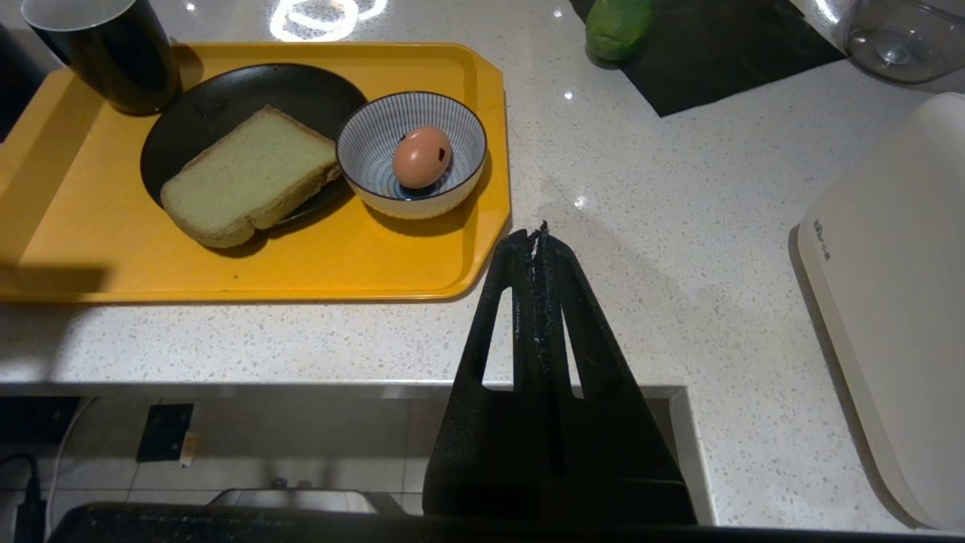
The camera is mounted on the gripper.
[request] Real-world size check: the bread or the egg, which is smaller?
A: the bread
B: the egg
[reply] B
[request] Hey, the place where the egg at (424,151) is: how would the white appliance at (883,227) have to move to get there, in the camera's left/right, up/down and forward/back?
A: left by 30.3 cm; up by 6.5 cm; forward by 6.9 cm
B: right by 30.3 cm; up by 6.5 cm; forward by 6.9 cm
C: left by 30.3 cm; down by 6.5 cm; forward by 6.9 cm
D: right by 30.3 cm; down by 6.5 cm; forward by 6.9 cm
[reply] A
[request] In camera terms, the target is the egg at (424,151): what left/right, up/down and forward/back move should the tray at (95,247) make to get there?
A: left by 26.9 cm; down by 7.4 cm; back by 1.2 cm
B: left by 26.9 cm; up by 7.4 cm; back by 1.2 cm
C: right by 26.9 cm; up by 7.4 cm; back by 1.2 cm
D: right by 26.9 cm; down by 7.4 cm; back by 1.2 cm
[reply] C
